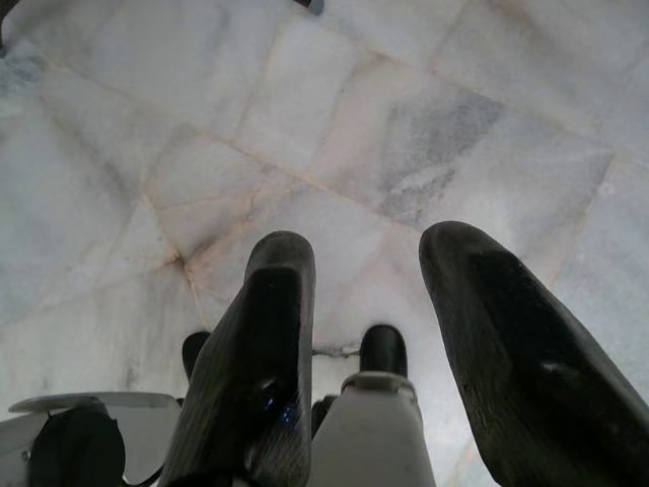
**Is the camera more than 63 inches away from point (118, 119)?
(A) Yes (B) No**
(B) No

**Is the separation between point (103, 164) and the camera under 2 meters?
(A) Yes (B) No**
(A) Yes

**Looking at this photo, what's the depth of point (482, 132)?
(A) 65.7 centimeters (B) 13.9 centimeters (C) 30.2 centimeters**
(A) 65.7 centimeters

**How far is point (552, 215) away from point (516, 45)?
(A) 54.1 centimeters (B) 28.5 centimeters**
(B) 28.5 centimeters

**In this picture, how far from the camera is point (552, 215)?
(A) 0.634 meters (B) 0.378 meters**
(A) 0.634 meters

